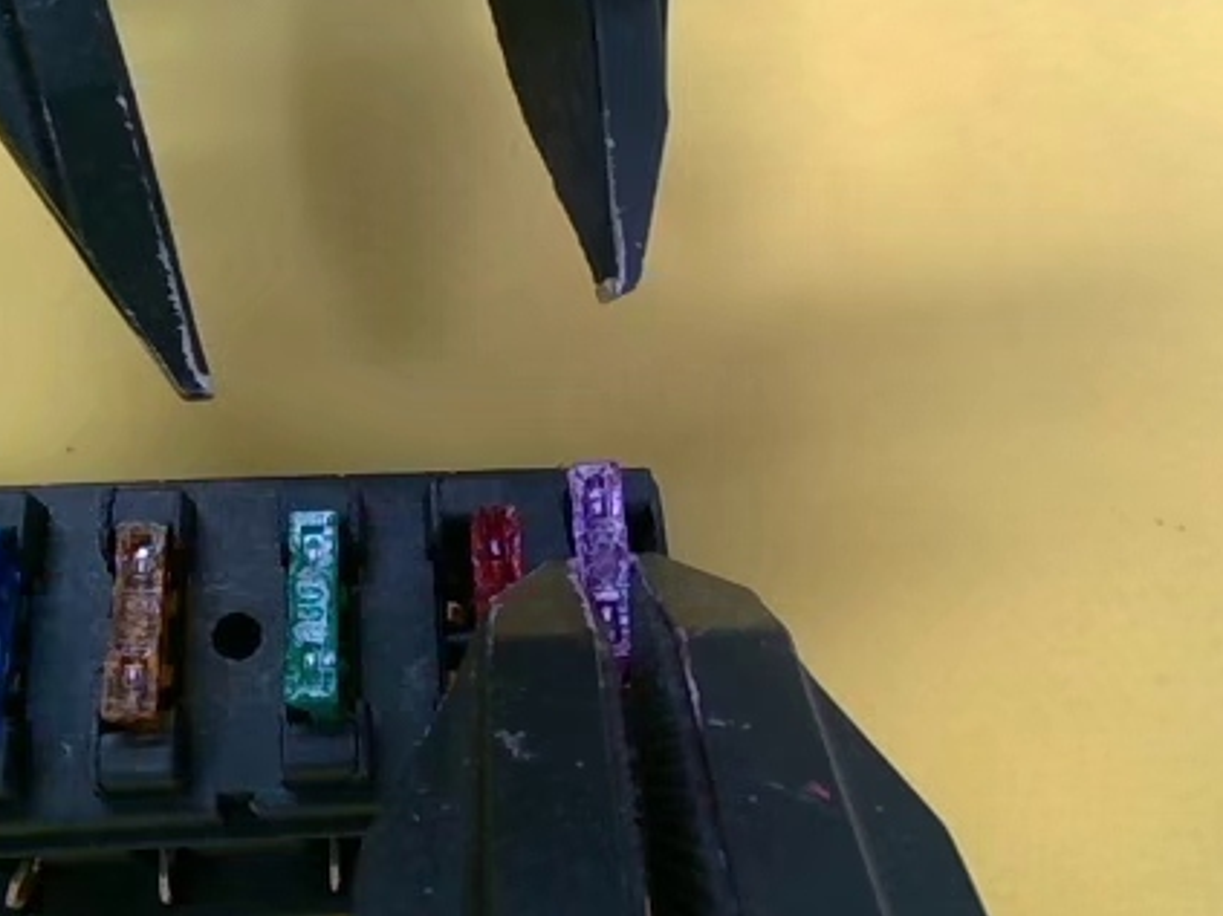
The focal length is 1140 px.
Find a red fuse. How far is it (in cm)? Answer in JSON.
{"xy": [495, 544], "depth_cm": 11.6}
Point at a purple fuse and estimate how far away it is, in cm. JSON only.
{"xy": [599, 530], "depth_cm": 10.7}
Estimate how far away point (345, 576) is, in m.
0.11
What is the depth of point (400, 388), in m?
0.16
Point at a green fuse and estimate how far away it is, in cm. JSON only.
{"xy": [310, 674], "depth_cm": 10.5}
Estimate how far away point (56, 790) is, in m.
0.11
